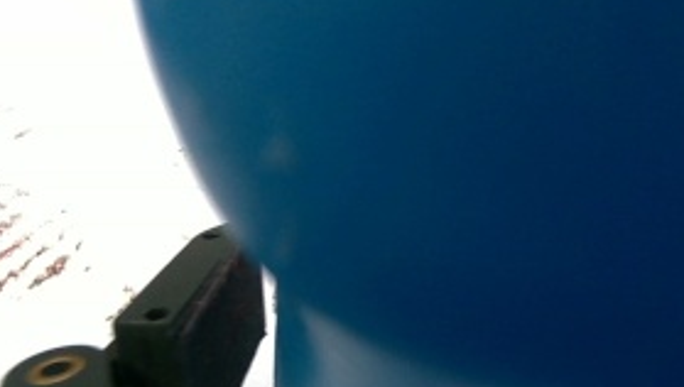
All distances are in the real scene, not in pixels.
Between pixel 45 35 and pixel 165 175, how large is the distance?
0.543 ft

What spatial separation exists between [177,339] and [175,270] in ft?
0.064

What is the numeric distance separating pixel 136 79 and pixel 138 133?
5.2 cm

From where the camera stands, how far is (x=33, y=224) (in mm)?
218

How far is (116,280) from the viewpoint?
197 mm

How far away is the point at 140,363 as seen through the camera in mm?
74

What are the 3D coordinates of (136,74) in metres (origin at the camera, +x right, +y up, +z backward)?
(-0.113, 0.065, -0.307)

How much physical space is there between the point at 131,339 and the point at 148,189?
17.1 cm

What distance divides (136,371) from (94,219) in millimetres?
163

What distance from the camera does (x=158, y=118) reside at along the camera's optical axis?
0.274m

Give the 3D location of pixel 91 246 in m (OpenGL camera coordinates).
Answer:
(-0.094, -0.020, -0.209)

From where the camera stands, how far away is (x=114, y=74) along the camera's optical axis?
0.307m

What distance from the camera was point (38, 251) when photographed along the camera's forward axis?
0.208 metres

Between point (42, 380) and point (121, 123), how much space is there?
22.1 cm

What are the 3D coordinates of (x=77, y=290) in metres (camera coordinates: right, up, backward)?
(-0.093, -0.034, -0.194)

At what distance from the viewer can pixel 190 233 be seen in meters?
0.214

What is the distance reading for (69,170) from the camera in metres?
0.244

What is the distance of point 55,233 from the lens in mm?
215
